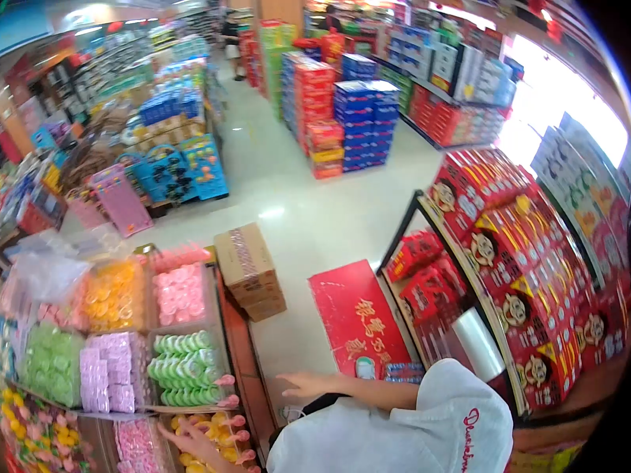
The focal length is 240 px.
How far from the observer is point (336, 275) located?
5.716 ft

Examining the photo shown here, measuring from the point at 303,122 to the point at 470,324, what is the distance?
193.1cm

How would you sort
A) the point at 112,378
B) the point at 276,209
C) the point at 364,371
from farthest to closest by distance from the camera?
the point at 276,209 > the point at 364,371 > the point at 112,378

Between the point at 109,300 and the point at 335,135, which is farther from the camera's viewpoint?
the point at 335,135

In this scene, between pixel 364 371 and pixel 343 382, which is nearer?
pixel 343 382

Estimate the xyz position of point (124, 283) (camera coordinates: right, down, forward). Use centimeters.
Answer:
(-69.3, 18.1, 67.5)

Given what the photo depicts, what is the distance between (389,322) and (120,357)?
1.54m

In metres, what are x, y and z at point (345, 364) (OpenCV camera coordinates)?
(0.209, 0.785, 1.348)

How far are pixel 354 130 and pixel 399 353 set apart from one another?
1735mm

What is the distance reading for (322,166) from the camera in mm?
2128

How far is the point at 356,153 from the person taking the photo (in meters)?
2.10

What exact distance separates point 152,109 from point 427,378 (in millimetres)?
1785

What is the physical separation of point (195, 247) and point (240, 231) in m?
0.33

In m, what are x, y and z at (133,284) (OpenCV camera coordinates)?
(-0.655, 0.182, 0.693)

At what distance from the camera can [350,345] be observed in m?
1.43

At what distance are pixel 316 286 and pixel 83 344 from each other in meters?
1.43

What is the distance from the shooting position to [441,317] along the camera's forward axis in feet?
3.80

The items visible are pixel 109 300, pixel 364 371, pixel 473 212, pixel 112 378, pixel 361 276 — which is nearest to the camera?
pixel 112 378

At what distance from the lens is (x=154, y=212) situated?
1.83 meters

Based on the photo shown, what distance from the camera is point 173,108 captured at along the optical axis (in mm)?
1291

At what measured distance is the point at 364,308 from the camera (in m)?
1.58

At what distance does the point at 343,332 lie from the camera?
148.9 cm

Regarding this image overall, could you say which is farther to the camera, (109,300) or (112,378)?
(109,300)
